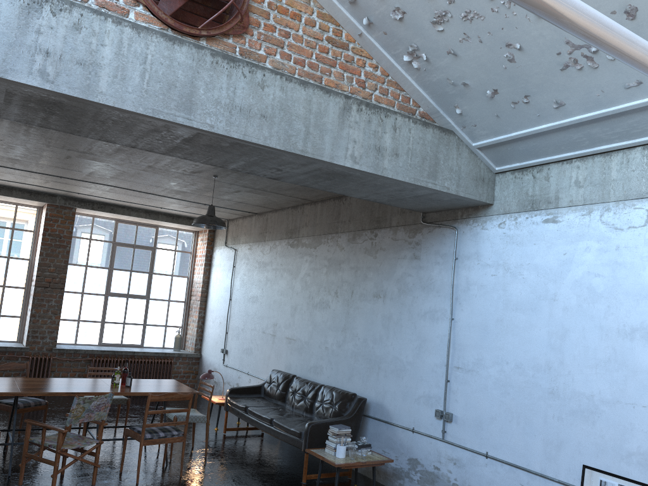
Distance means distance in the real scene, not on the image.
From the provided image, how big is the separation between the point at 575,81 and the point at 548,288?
195 cm

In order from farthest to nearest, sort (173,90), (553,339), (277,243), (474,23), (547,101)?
1. (277,243)
2. (553,339)
3. (547,101)
4. (474,23)
5. (173,90)

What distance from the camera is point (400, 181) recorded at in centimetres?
553

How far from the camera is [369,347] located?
7656mm

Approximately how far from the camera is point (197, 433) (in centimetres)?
876

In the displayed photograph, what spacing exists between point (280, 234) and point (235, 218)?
2224mm

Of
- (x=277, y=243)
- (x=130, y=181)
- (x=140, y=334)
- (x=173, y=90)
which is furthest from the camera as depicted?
(x=140, y=334)

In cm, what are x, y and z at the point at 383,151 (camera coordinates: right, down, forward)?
(57, -87, 536)

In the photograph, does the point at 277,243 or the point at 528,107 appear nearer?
the point at 528,107

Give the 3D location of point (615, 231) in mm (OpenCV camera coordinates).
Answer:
(2570, -103, 4950)

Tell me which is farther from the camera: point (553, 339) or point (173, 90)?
point (553, 339)

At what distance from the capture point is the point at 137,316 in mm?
12957

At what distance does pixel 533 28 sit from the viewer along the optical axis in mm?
4362

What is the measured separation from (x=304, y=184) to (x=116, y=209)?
727cm

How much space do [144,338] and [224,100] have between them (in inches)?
382

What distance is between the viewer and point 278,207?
10397 millimetres

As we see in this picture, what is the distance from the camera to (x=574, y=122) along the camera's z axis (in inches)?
196

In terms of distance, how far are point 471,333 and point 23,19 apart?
198 inches

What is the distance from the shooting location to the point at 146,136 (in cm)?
475

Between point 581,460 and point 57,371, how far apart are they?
9.97 m

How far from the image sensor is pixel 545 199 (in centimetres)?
561

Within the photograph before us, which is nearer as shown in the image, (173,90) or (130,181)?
(173,90)

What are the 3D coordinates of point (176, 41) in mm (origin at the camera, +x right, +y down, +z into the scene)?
(-1138, -1552, 4321)
